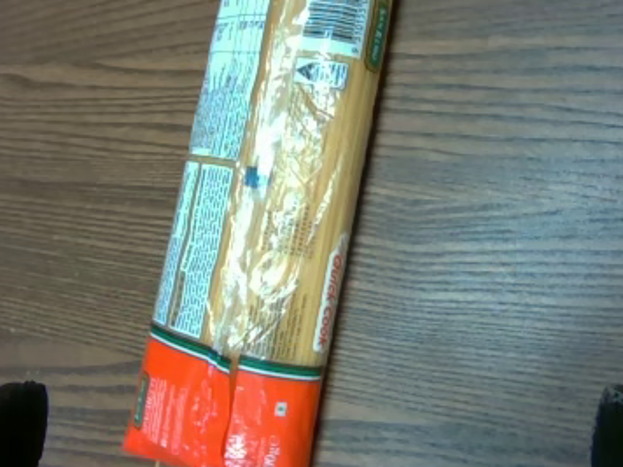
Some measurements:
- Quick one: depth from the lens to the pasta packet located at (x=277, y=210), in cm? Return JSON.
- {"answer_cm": 23.8}
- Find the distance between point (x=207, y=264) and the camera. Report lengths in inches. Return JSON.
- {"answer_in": 9.7}
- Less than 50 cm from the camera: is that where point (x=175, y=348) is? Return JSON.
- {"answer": true}
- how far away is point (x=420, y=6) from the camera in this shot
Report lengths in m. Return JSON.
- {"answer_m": 0.257}
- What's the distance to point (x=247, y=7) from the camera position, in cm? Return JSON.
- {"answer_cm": 24.9}
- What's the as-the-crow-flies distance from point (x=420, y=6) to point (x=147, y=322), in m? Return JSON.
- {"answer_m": 0.207}
